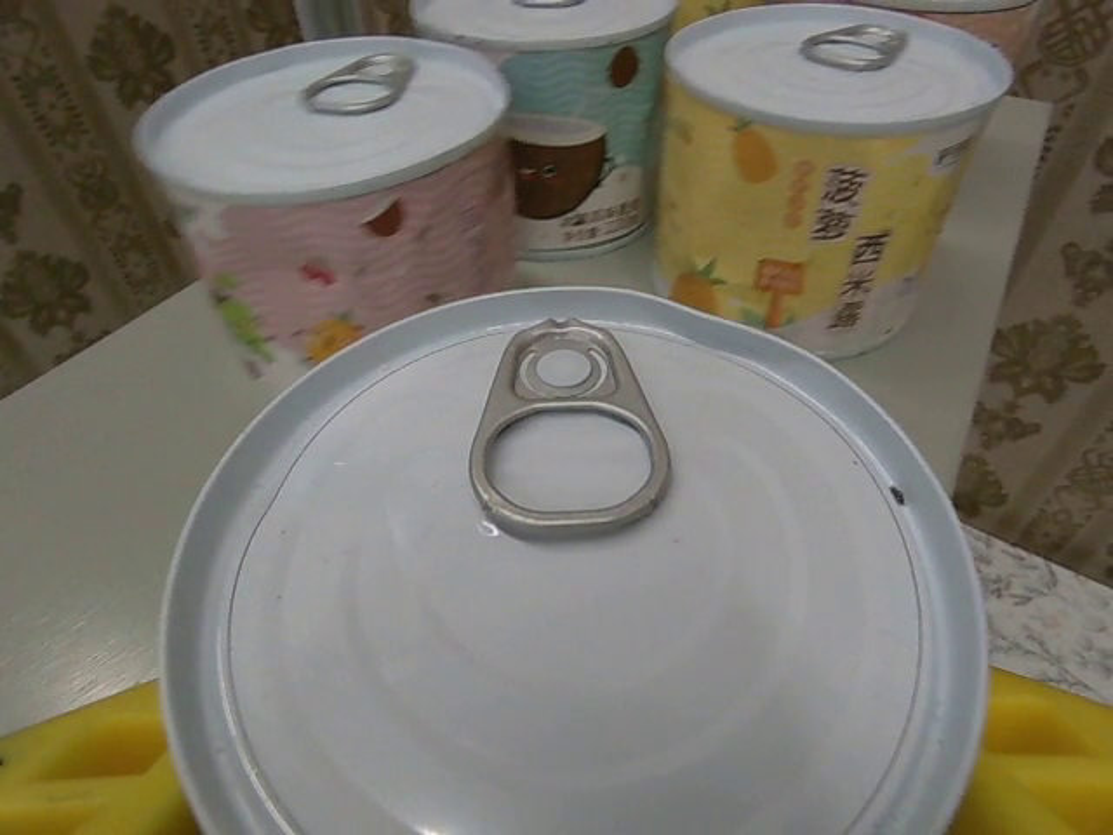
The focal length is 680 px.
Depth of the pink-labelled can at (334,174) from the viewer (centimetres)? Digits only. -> 12.2
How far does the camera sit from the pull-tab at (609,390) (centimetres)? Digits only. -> 7.8
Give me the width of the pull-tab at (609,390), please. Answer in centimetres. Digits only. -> 2.1
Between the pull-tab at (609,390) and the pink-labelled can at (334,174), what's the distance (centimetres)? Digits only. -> 7.6
